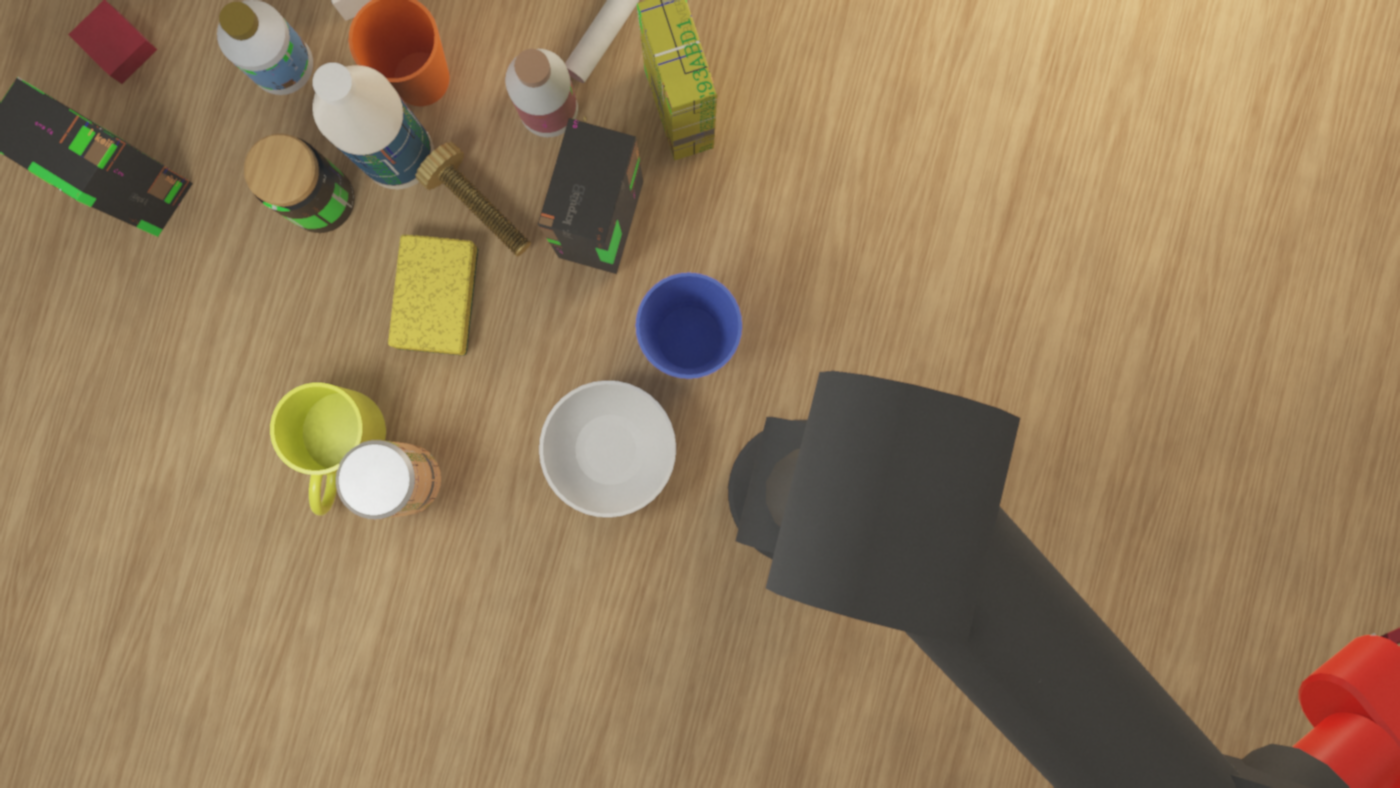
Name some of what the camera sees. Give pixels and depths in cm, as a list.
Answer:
- box (678, 76): 105.6 cm
- block (112, 42): 120.6 cm

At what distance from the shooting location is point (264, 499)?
1207 millimetres

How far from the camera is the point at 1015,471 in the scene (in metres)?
1.212

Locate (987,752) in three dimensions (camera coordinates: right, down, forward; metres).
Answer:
(0.264, 0.329, 1.195)

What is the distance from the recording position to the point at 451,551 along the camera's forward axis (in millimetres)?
1205

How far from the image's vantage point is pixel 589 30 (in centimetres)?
121.4

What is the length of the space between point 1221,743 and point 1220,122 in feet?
1.903

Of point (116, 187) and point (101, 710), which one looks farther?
point (101, 710)

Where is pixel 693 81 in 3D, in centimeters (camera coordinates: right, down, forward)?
(-0.5, -25.3, 105.6)

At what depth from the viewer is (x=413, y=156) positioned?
45.83 inches

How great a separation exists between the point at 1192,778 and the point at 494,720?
703 millimetres

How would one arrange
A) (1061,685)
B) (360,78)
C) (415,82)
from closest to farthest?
(1061,685) < (360,78) < (415,82)

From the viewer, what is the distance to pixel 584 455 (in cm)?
120.7

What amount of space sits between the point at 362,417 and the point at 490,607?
0.215 metres

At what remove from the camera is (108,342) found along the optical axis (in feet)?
3.987

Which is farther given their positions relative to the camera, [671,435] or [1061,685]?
[671,435]

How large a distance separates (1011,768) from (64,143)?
982 mm

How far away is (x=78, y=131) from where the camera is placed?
41.81 inches
